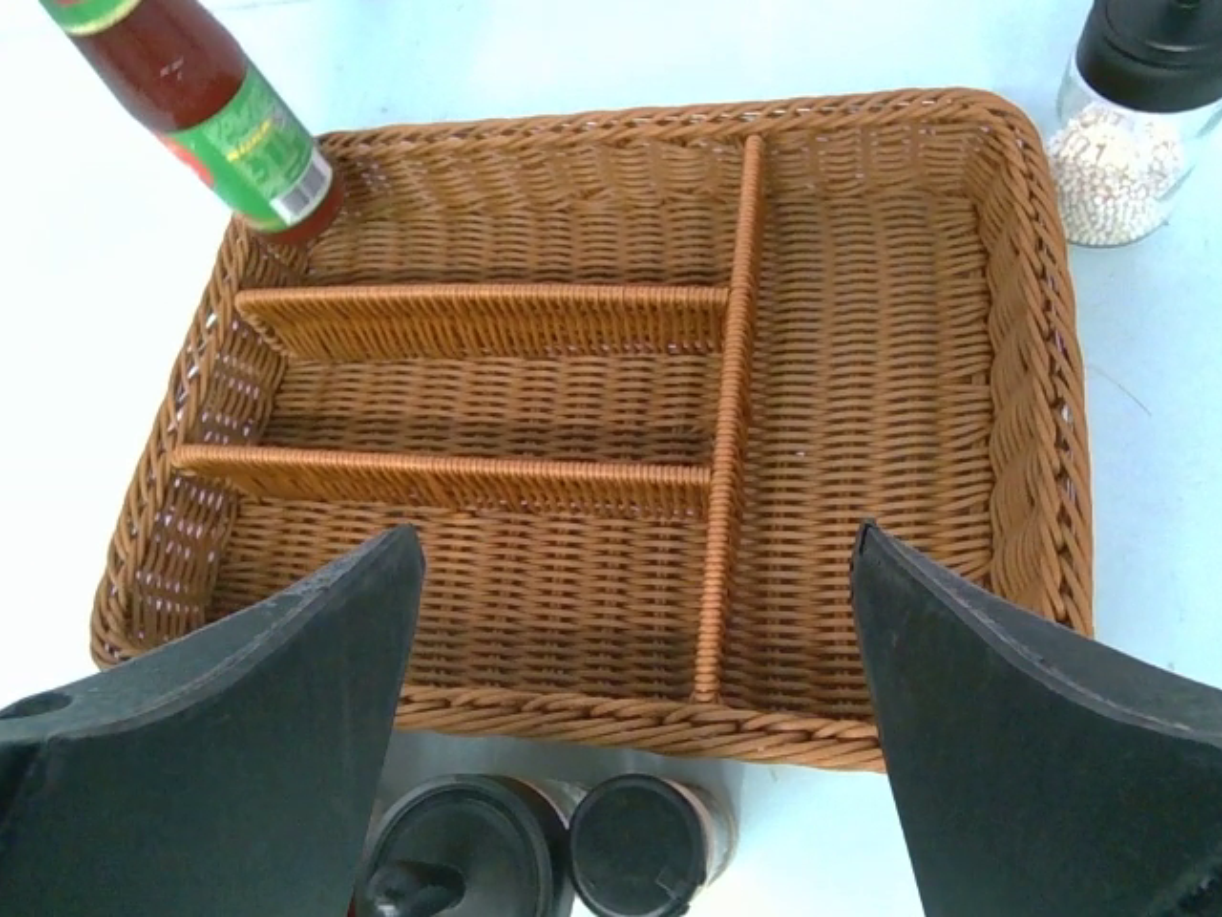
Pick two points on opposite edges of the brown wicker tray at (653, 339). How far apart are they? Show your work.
True size ≈ 40.1 cm
Edges: (140, 463), (1082, 422)
Apparent size = √((1082 - 140)² + (463 - 422)²) = 943 px
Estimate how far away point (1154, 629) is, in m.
0.323
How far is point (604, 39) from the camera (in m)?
0.517
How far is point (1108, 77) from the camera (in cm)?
32.0
